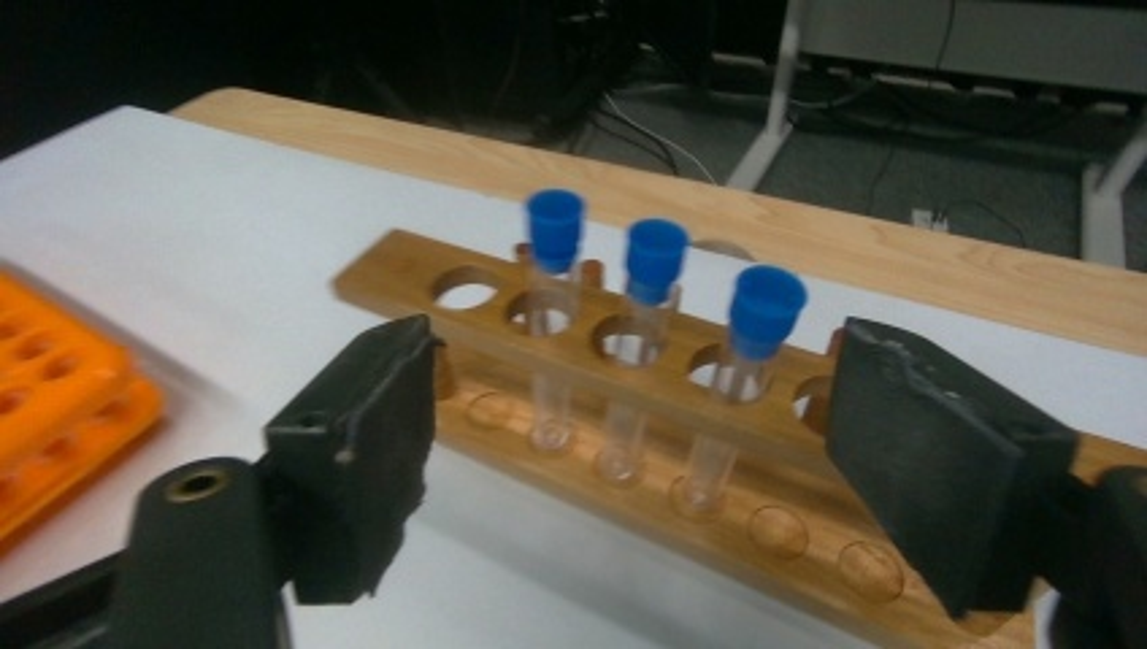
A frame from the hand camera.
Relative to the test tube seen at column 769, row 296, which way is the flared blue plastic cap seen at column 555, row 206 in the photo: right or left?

left

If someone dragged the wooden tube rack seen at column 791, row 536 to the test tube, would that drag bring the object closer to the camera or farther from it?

closer

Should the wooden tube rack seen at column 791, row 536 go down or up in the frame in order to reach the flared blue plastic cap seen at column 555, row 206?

up

